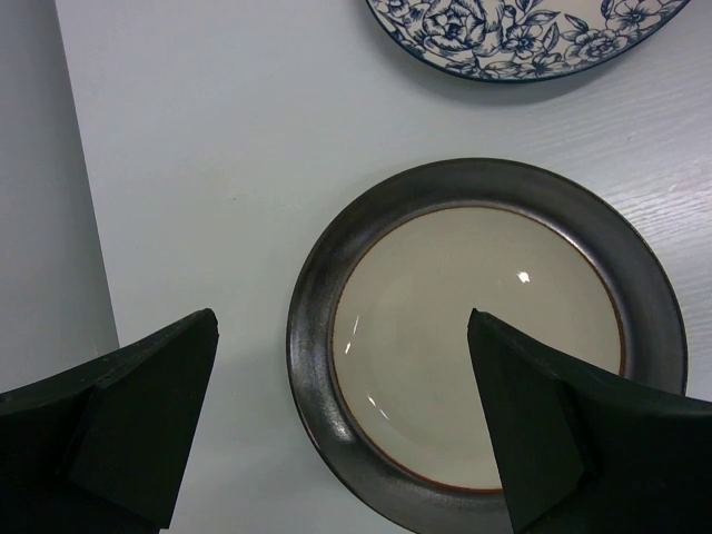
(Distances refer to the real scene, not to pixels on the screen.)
Next, the distance between the point at x=466, y=389 and the point at x=314, y=511. Reply in plain English. Close to 5.3 in.
What distance separates the point at x=63, y=122 from the camera? Reply in plain English. 17.1 in from the camera.
table visible? (yes/no) Yes
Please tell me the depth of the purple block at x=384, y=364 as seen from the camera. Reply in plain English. This image doesn't seem to have a purple block in it.
